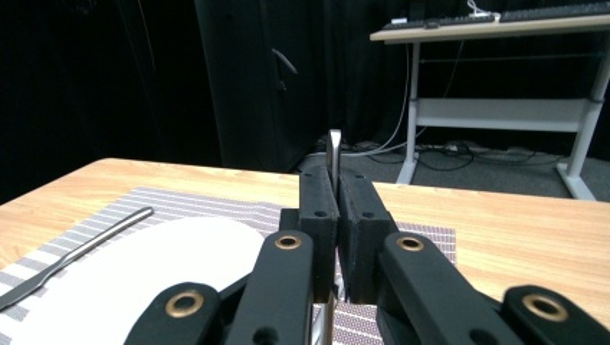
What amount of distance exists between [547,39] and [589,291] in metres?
1.615

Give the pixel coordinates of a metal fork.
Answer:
(331, 148)

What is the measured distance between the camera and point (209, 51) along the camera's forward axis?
4.247ft

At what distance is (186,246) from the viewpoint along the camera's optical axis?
0.328 meters

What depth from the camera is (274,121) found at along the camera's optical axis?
1.522 meters

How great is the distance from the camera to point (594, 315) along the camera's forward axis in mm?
217

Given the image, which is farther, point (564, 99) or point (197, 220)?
point (564, 99)

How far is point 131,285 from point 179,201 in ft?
0.494

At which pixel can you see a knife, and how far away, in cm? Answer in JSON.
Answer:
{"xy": [78, 249], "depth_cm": 34.8}

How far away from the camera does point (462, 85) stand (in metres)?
1.620

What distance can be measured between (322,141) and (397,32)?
39.26 inches

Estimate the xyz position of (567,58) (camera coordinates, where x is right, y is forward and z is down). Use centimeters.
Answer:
(118.3, 139.7, -51.4)

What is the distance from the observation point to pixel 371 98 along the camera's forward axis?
6.216ft

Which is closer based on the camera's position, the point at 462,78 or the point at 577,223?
the point at 577,223

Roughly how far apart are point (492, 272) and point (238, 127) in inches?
54.52

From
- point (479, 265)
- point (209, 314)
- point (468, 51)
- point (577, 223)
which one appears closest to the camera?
point (209, 314)

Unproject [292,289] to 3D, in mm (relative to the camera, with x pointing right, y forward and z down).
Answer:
(-2, 56, 21)

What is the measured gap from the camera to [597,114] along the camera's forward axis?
1291 millimetres

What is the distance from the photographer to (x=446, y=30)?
42.59 inches

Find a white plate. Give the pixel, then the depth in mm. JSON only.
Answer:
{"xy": [164, 265], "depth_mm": 309}
